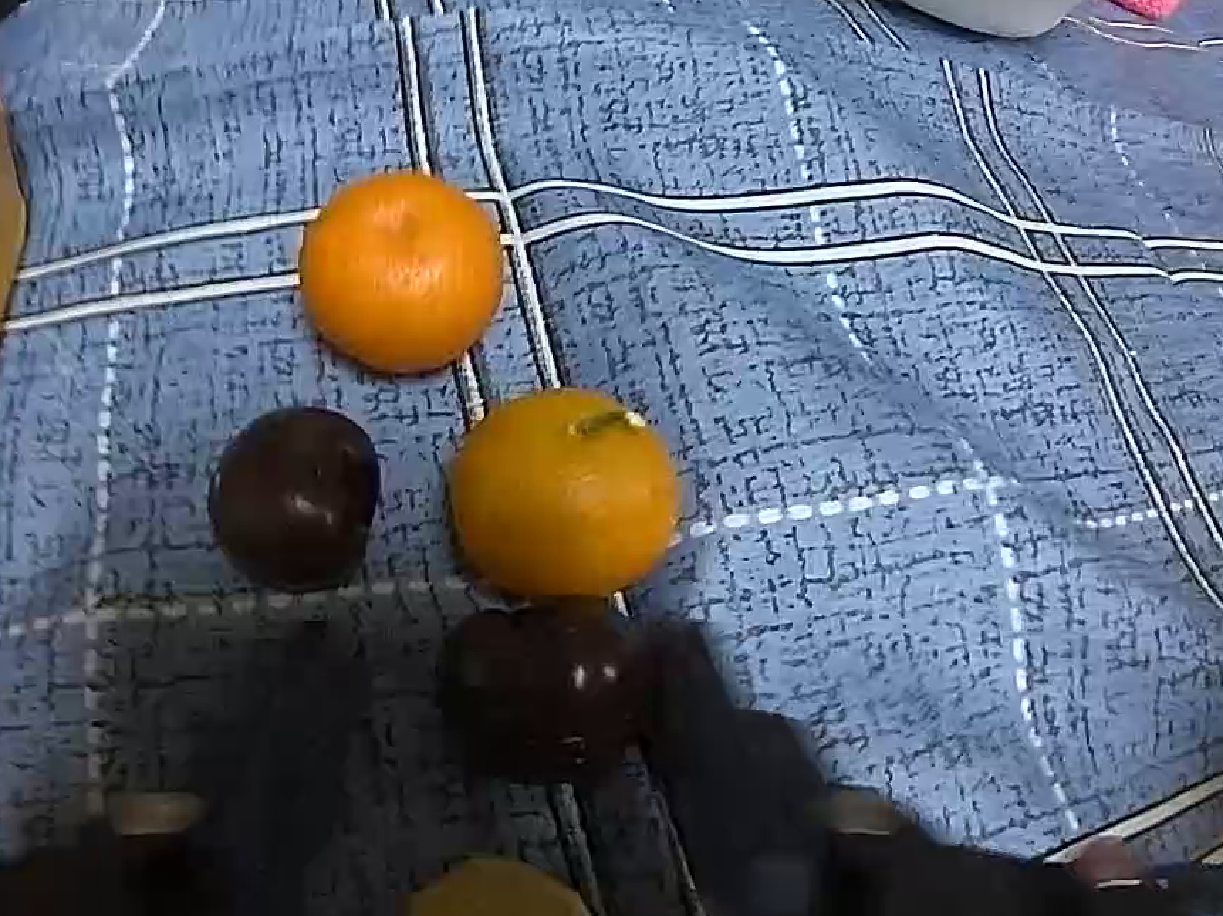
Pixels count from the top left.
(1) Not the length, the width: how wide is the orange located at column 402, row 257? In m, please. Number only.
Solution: 0.035
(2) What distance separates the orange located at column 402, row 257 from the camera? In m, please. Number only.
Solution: 0.143
